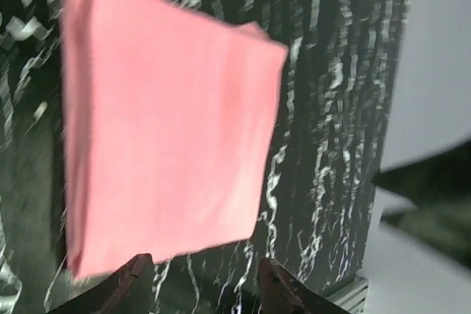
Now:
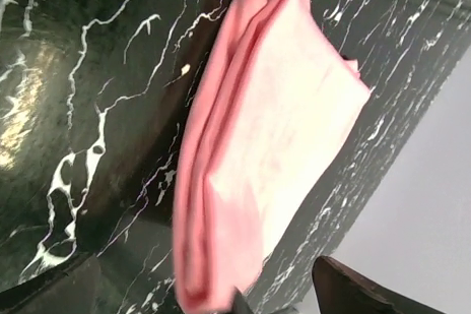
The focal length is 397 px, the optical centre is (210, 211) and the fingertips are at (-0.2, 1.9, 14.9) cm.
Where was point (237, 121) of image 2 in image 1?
[99, 131]
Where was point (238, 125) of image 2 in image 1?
[100, 135]
